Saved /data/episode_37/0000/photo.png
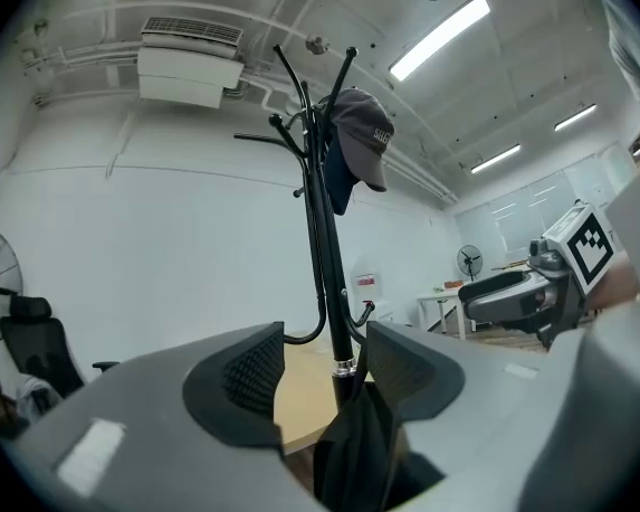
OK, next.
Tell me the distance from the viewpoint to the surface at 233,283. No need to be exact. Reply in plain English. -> It's roughly 46 inches from the lens.
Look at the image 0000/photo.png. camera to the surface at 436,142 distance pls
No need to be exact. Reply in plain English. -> About 108 inches.
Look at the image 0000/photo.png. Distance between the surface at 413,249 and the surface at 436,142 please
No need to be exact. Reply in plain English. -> That's roughly 100 inches.
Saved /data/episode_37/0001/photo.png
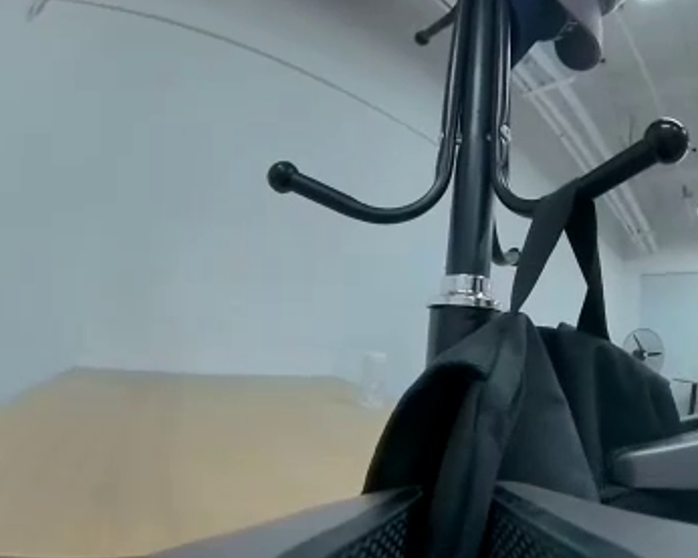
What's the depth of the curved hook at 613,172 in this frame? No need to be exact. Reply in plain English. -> 4 inches from the camera.
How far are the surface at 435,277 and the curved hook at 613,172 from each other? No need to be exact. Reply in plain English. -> That's roughly 62 inches.
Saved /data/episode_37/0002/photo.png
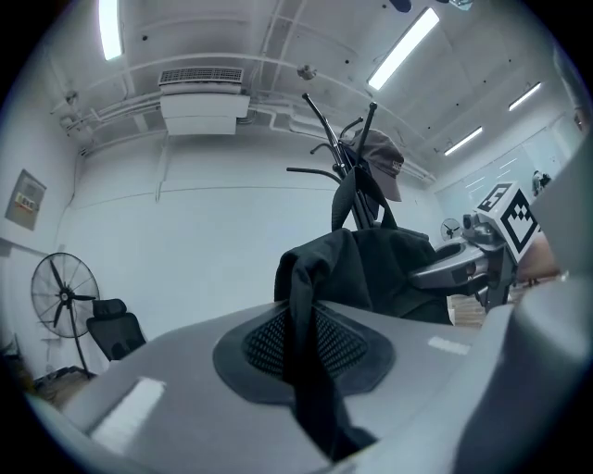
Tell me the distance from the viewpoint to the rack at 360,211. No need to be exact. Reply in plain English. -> 15 inches from the camera.
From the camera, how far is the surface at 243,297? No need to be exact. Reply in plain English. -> I'd estimate 46 inches.
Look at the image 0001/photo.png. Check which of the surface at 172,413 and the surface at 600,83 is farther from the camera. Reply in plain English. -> The surface at 600,83 is deeper.
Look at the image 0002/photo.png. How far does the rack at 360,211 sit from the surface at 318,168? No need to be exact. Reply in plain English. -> About 73 inches, straight-line.
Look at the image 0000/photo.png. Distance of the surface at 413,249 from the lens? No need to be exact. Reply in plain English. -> Approximately 100 inches.
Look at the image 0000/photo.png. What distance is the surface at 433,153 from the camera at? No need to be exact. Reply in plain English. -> Somewhere near 119 inches.
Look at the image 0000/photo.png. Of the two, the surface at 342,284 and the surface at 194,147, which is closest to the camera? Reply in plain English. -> It's the surface at 342,284.
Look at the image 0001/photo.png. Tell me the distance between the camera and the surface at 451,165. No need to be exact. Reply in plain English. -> Somewhere near 8 inches.
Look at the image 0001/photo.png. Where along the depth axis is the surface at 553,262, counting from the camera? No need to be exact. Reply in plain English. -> It's about 90 inches away.
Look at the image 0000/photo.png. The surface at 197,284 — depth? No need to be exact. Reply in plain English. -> Roughly 41 inches.
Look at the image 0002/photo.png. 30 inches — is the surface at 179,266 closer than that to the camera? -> No.
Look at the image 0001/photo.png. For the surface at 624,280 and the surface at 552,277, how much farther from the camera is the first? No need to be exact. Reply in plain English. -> My estimate is 43 inches.
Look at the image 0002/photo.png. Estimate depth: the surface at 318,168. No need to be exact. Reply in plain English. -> About 78 inches.
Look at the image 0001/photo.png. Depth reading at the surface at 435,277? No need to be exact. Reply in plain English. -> I'd estimate 65 inches.
